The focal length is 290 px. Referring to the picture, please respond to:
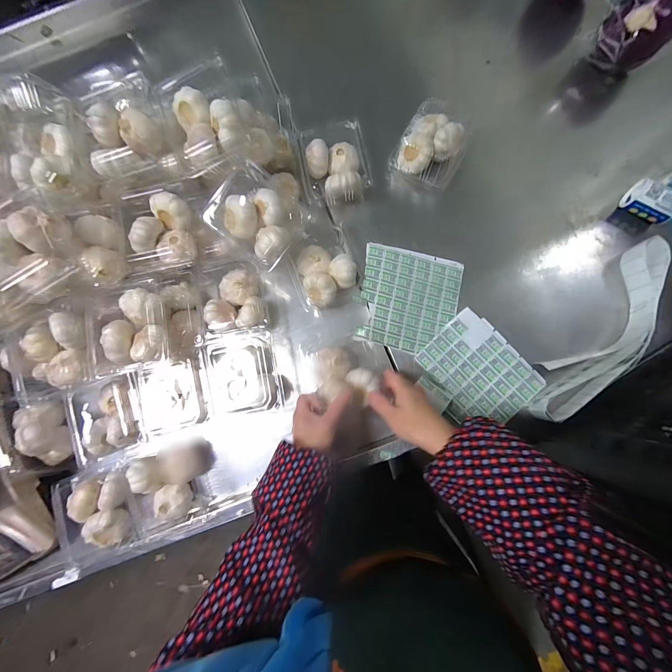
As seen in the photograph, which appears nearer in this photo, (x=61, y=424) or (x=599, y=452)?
(x=599, y=452)

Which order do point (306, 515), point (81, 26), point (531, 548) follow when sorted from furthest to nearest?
1. point (81, 26)
2. point (306, 515)
3. point (531, 548)

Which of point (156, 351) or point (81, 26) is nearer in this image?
point (156, 351)

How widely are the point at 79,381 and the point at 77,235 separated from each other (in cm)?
21.2

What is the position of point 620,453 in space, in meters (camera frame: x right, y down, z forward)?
(0.311, 0.128, 0.314)

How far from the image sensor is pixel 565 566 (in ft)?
0.704

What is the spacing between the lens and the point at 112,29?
693 millimetres

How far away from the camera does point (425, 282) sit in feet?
1.577

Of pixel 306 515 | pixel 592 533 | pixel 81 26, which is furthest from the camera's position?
pixel 81 26

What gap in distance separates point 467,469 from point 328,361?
232 mm

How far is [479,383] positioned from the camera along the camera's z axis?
18.26 inches

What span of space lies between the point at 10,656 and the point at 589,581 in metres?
2.073

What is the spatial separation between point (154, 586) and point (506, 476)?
1.650 m

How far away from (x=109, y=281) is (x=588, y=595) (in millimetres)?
622

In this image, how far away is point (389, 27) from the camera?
1183 mm

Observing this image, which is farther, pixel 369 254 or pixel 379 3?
pixel 379 3

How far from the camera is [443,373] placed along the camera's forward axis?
0.466m

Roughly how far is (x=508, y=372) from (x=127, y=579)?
1700 mm

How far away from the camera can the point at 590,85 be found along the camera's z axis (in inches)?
22.12

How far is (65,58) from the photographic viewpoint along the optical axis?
667 mm

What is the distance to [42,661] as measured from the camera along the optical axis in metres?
1.115

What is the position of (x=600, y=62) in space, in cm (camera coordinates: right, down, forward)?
(50.1, -51.6, 54.4)

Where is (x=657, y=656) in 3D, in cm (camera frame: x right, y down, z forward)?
(19.6, 19.6, 17.6)
